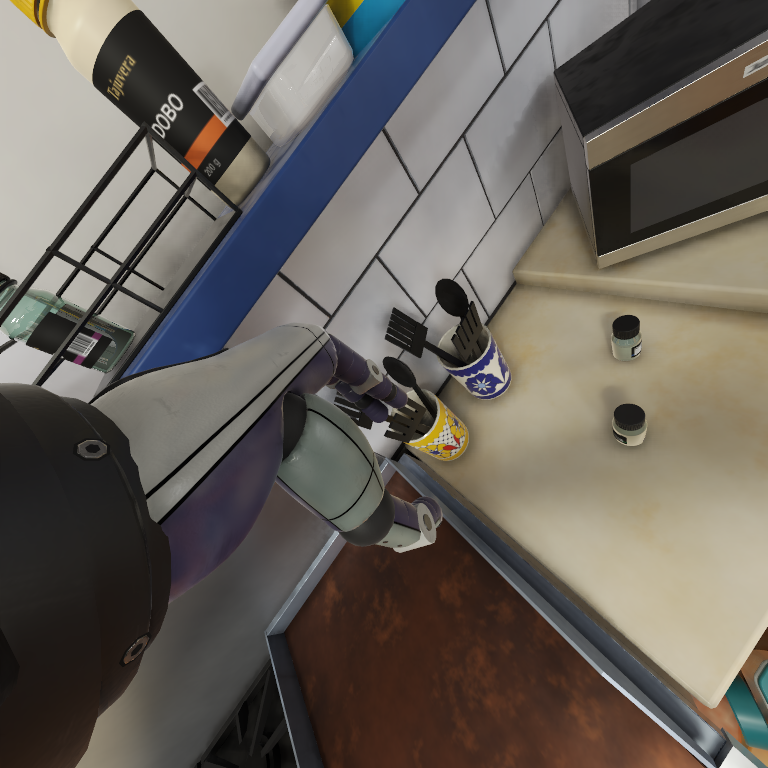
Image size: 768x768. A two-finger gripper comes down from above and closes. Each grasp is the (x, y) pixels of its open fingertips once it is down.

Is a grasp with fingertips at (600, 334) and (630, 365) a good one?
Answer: No

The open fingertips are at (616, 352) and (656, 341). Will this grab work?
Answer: No

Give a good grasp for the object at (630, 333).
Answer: [[606, 335], [647, 331]]

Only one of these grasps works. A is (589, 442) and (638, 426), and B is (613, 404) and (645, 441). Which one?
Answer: B

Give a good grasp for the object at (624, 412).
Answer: [[606, 420], [653, 423]]

